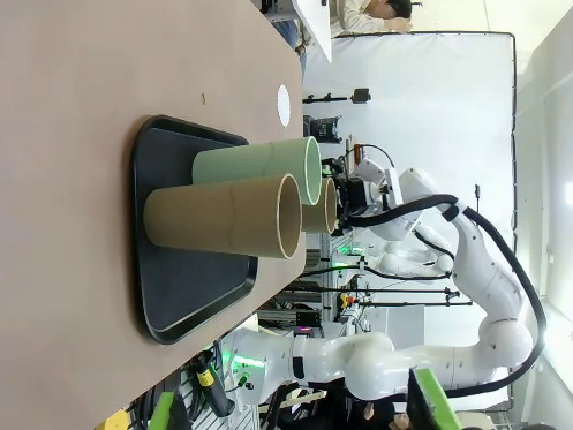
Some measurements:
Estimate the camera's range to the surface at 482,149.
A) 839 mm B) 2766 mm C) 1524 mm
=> B
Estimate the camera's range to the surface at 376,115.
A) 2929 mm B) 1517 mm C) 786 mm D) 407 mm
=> A
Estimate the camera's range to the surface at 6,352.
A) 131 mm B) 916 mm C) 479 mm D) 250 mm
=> D
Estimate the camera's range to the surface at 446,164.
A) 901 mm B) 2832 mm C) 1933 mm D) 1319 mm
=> B
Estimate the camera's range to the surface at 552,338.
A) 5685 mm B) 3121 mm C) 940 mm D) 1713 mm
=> B
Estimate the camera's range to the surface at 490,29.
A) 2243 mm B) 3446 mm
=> B
